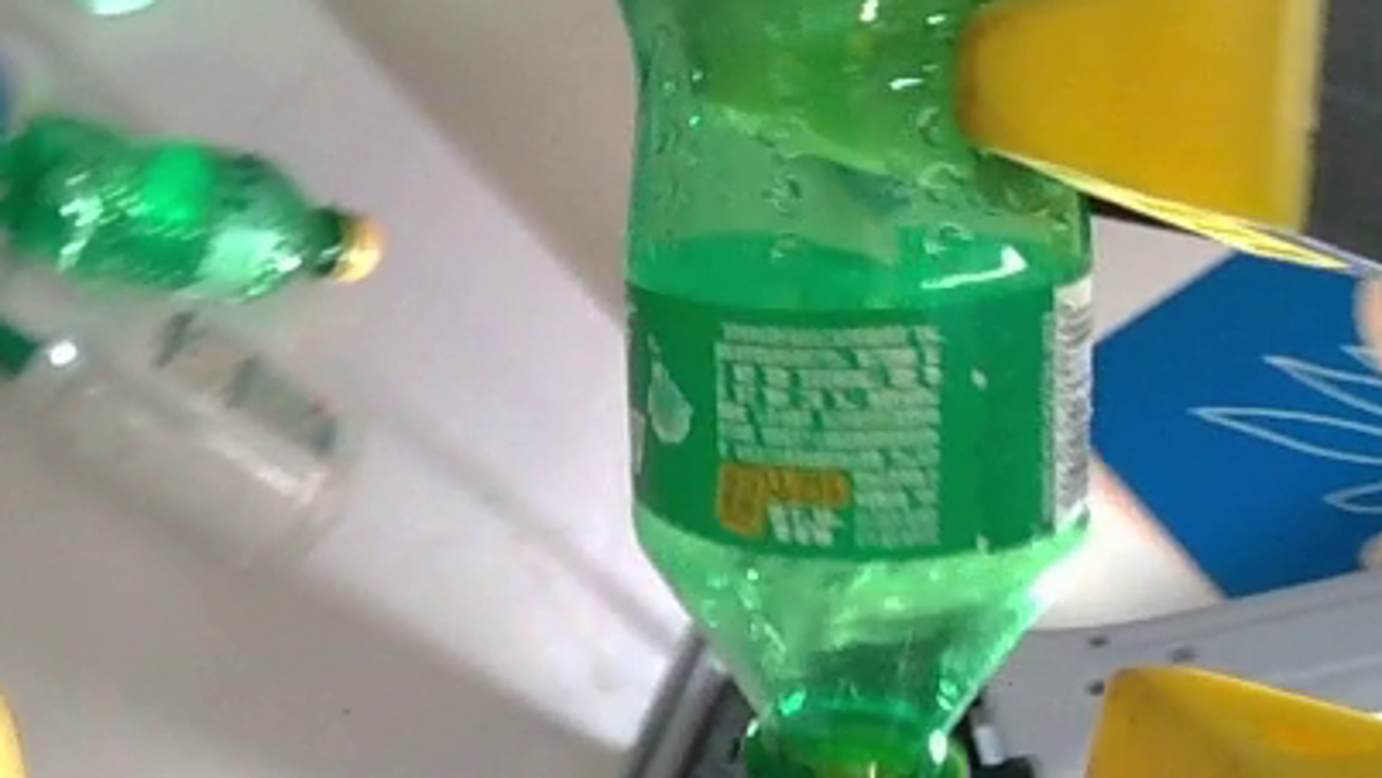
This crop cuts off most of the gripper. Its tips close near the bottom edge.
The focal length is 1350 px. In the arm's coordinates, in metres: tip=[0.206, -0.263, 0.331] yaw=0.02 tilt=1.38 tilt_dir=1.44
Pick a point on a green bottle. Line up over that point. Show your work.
Green bottle: pixel (859, 313)
Going straight down, the gripper lands: below the image
Gap right in the image ~ 0.043 m
Gap up in the image ~ 0.068 m
Image right, in the arm's axes = (cos(yaw), sin(yaw)) = (cos(0.02), sin(0.02)) = (1.000, 0.020)
Image up, in the arm's axes = (-sin(yaw), cos(yaw)) = (-0.020, 1.000)
Move = gap right * image right + gap up * image up = 0.043 * (1.000, 0.020) + 0.068 * (-0.020, 1.000) = (0.042, 0.069) m
Goal = tip + move = (0.206, -0.263) + (0.042, 0.069) = (0.248, -0.194) m
Distance to move = sqrt(0.042**2 + 0.069**2) = 0.081 m
Lined up already (within 0.02 m)? 0.081 >= 0.02, so no
